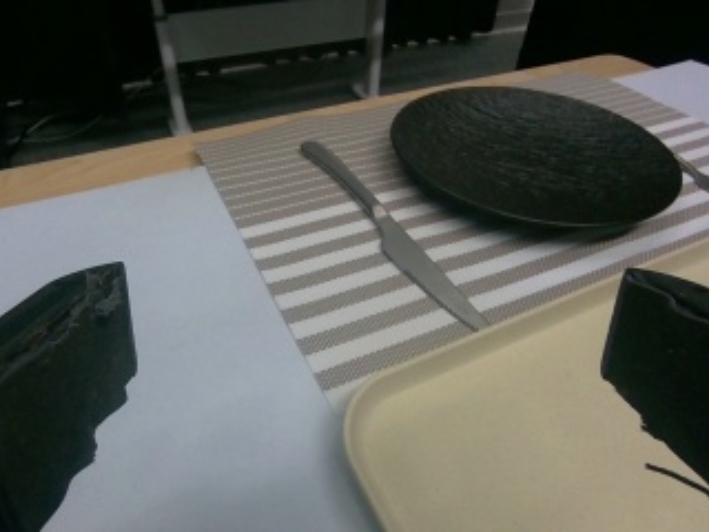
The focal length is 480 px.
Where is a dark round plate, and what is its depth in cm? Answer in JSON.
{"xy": [521, 151], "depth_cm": 38.3}
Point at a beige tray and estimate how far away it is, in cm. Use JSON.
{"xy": [497, 442], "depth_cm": 20.7}
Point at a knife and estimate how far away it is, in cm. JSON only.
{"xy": [404, 249], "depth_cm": 30.3}
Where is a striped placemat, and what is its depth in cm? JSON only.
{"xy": [364, 320], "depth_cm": 26.2}
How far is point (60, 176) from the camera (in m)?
0.401
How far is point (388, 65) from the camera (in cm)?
221.9
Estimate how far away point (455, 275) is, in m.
0.287
